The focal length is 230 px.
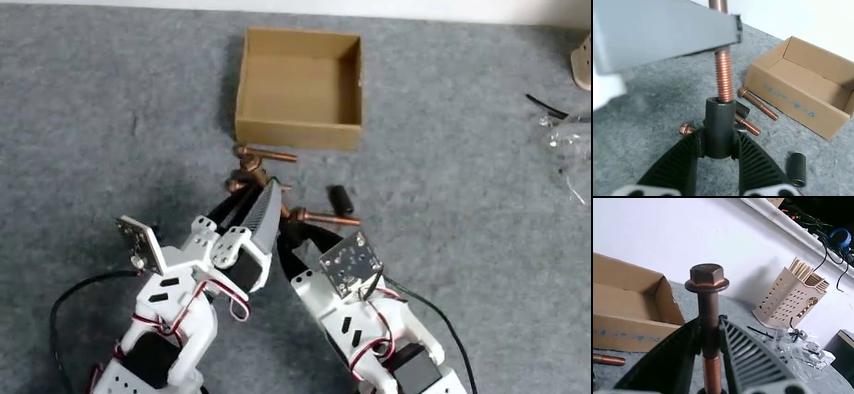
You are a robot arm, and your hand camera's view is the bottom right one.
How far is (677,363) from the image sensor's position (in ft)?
0.318

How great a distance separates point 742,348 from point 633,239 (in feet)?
1.328

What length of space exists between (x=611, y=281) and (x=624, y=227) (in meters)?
0.111

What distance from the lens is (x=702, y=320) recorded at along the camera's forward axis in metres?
0.122

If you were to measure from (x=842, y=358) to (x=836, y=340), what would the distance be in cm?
8.7

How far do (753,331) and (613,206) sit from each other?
403 mm

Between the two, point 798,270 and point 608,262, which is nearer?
point 608,262

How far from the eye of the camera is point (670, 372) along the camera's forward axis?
0.301ft

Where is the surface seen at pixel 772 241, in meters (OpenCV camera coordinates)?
(0.135, -0.152, 0.623)

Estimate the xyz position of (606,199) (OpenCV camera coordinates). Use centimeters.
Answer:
(-19.8, -16.3, 37.5)

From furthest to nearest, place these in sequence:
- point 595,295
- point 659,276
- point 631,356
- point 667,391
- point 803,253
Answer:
point 803,253 > point 659,276 > point 595,295 > point 631,356 > point 667,391

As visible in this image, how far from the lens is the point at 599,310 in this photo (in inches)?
12.46

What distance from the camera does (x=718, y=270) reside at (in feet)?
0.381

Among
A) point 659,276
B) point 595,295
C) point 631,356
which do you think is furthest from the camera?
point 659,276

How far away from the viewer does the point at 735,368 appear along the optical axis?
0.300ft

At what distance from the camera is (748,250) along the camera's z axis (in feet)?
1.977

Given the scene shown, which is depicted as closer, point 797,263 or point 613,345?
point 613,345

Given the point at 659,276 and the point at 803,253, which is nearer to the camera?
the point at 659,276

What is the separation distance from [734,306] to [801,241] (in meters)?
0.272

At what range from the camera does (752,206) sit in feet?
1.706

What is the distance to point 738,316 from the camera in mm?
587

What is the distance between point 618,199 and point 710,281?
36.0cm

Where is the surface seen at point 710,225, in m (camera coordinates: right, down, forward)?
(-0.028, -0.158, 0.504)
